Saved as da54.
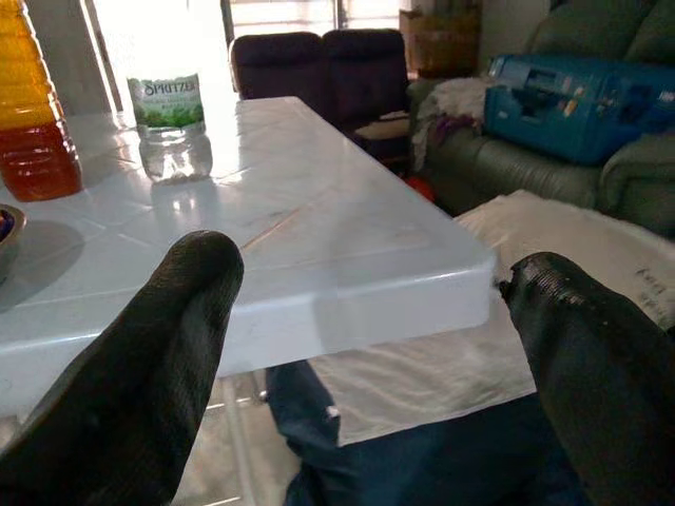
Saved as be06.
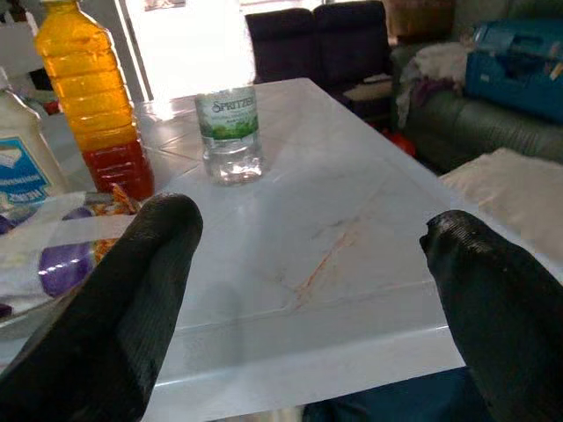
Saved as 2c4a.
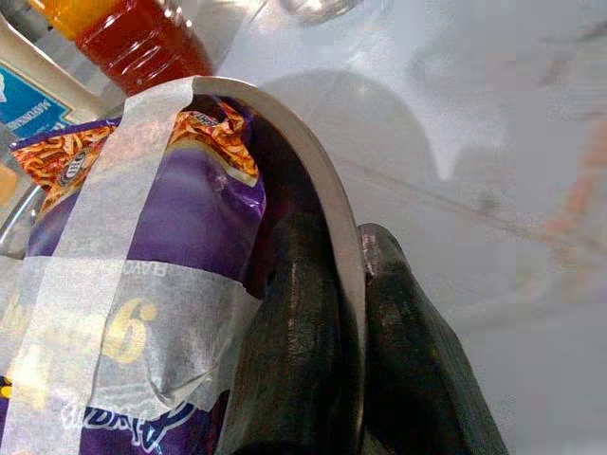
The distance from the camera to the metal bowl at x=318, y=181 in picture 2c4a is 0.09 m.
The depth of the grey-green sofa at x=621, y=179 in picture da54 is 1.00 m.
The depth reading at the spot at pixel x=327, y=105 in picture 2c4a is 0.16 m.
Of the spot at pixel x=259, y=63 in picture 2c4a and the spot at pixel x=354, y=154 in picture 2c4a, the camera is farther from the spot at pixel x=259, y=63 in picture 2c4a.
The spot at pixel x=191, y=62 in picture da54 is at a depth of 0.36 m.
